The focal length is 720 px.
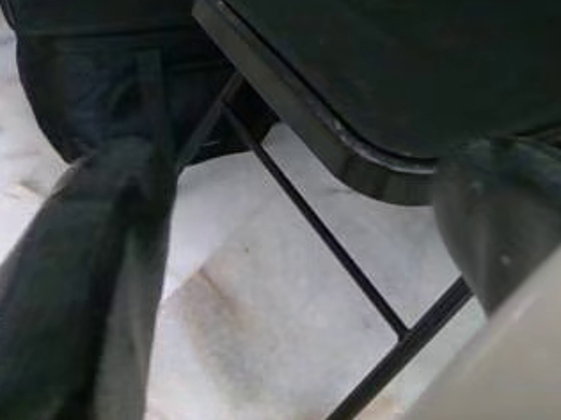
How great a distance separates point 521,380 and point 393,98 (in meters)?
0.547

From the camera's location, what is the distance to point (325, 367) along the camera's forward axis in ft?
2.946

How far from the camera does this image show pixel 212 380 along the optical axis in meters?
0.868

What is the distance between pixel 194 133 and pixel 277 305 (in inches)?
9.87

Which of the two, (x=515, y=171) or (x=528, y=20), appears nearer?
(x=515, y=171)

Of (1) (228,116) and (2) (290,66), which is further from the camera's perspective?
(1) (228,116)

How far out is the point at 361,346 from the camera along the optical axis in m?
0.924

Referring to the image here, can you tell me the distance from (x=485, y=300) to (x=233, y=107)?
0.924m

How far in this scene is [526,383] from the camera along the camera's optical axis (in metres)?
0.069

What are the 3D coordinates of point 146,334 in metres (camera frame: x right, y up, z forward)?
(-0.018, -0.016, 0.094)

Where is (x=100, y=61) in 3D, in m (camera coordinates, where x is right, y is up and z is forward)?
(-0.237, 0.196, 0.914)

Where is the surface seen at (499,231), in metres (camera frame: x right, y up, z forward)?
(0.027, -0.002, 0.092)

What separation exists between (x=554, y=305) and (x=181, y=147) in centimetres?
100.7

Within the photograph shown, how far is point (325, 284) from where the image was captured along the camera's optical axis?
38.55 inches

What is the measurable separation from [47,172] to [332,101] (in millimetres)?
607

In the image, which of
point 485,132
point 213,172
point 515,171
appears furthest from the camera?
point 213,172

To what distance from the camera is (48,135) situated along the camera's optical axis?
1069mm

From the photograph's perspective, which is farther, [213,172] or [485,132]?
[213,172]

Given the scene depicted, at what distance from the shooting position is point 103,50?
0.906 m

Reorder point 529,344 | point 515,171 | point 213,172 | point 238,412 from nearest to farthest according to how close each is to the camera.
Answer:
point 529,344 → point 515,171 → point 238,412 → point 213,172

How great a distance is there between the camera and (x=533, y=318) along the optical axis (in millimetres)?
70

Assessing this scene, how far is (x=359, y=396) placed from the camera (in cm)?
76.9

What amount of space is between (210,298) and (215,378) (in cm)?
11.2
